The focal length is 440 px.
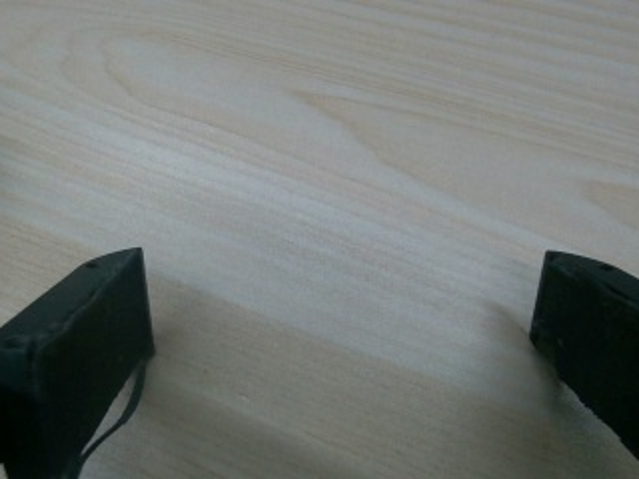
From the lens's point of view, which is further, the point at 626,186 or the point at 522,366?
the point at 626,186

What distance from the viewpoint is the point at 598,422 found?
94mm

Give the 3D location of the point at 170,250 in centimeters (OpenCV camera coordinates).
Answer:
(-3.8, 0.3, 10.9)

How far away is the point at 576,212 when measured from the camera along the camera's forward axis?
11.9 centimetres

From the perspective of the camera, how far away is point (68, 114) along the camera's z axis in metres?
0.129

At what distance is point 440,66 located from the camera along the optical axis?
14.3 cm

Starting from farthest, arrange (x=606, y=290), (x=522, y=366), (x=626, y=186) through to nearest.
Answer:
(x=626, y=186)
(x=522, y=366)
(x=606, y=290)

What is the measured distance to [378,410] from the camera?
0.093m

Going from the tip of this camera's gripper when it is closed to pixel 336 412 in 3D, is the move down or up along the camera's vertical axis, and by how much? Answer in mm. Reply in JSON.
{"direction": "down", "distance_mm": 30}

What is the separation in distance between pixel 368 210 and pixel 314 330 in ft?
0.117

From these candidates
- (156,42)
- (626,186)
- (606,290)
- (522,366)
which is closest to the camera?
(606,290)

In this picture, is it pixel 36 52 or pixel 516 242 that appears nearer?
pixel 516 242

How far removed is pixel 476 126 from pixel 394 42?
0.043 metres

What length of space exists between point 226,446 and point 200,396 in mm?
12

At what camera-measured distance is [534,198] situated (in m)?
0.120

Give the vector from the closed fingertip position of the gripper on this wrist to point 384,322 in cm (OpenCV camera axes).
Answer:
(1.1, 1.3, -1.1)

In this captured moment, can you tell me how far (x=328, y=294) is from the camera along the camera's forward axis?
105mm

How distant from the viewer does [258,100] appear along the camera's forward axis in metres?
0.134

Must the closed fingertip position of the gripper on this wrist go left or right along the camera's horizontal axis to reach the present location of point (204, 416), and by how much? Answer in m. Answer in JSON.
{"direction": "left", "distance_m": 0.029}

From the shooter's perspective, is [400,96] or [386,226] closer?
[386,226]

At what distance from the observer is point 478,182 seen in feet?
0.401

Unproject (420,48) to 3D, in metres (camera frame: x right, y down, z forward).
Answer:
(0.034, -0.064, 0.147)

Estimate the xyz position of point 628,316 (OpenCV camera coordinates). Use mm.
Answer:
(48, 12, 68)

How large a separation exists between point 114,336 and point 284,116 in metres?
0.085

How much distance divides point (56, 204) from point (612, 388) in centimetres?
13.0

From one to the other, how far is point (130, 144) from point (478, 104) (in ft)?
0.347

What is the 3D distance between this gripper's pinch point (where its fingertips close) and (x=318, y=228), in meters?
0.010
